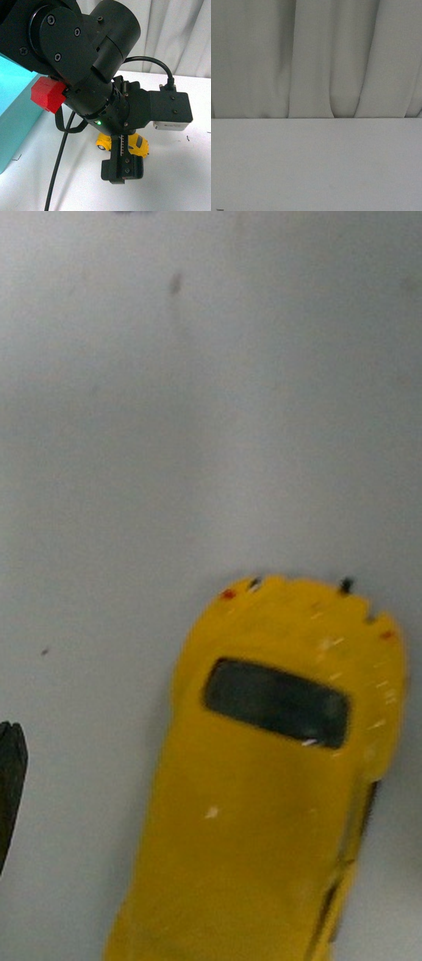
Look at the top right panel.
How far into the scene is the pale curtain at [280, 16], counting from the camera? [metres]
0.455 m
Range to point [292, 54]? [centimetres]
50.0 cm
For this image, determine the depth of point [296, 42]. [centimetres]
46.5 cm
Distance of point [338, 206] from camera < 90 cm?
yes
